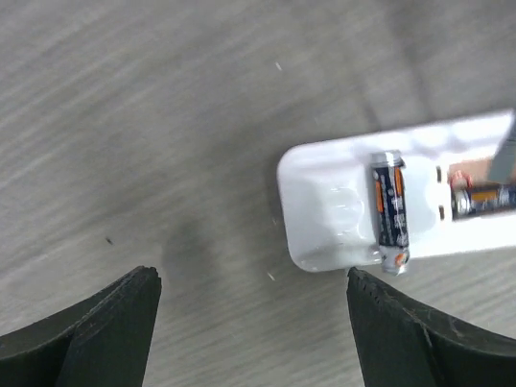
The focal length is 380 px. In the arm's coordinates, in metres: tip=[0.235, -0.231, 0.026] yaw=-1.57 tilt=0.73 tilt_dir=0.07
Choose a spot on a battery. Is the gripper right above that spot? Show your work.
Battery: pixel (387, 163)
Where the gripper would land: (255, 270)
Error right in the picture ≈ 0.050 m
Error up in the picture ≈ 0.045 m
Picture right, in the arm's axes = (cos(yaw), sin(yaw)) = (cos(-1.57), sin(-1.57)) = (0.001, -1.000)
Picture up, in the arm's axes = (-sin(yaw), cos(yaw)) = (1.000, 0.001)
Move = error right × picture right + error up × picture up = 0.050 × (0.001, -1.000) + 0.045 × (1.000, 0.001) = (0.045, -0.050) m
Target = tip + move = (0.235, -0.231) + (0.045, -0.050) = (0.280, -0.281) m
Length of the move = √(0.045² + (-0.050)²) = 0.067 m
Lined up (within 0.02 m)? 0.067 ≥ 0.02, so no
